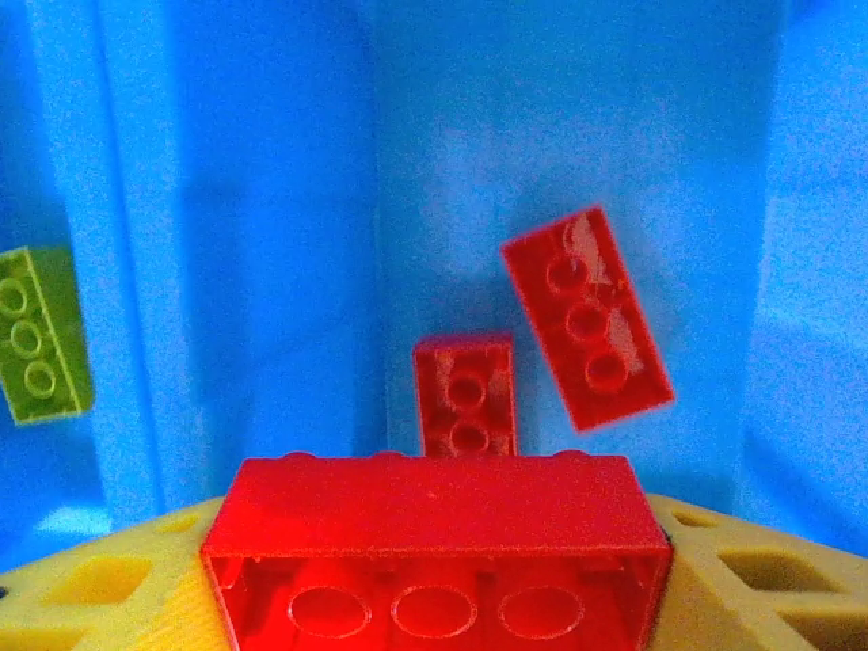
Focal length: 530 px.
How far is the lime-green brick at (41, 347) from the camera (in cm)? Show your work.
True size ~ 6.6 cm
Edge pixels: (26, 247), (52, 420)
Apparent size = sqrt((52 - 26)**2 + (420 - 247)**2) = 175 px
Depth = focal length * true size / apparent size = 530 * 6.6 / 175 = 20.0 cm
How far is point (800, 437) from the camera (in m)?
0.147
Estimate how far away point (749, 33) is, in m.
0.156
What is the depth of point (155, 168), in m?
0.084
